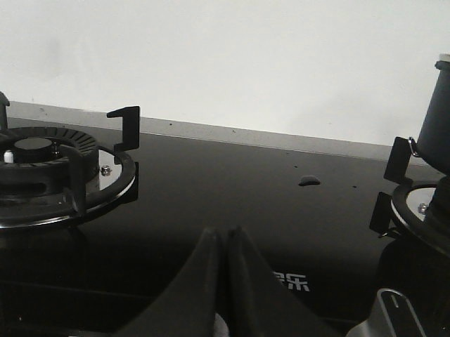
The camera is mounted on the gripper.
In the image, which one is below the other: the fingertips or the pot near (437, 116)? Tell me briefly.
In the image, the fingertips are below the pot near (437, 116).
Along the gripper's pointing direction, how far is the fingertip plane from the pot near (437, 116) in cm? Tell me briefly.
Close to 19 centimeters.
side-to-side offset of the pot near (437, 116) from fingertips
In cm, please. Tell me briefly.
Probably 18 centimeters to the right.
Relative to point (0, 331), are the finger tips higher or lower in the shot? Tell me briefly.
The finger tips are higher in the shot.
